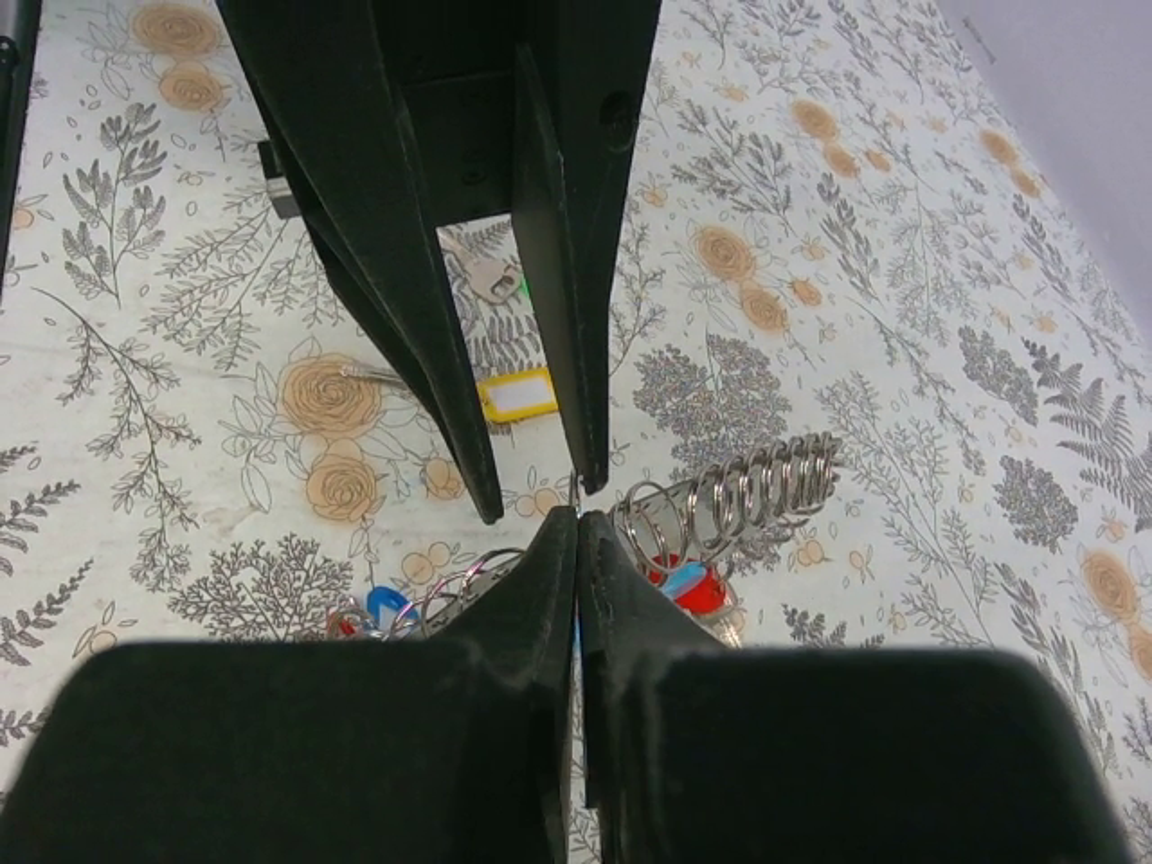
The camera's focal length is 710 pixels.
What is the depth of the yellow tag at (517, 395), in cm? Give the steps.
True size ≈ 2.1 cm
Edges: (512, 375), (523, 419)
Apparent size = √((523 - 512)² + (419 - 375)²) = 45 px
Distance = focal length · true size / apparent size = 710 · 2.1 / 45 = 33.1 cm
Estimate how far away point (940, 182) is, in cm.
52.8
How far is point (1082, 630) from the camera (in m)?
0.369
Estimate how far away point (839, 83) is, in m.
0.544
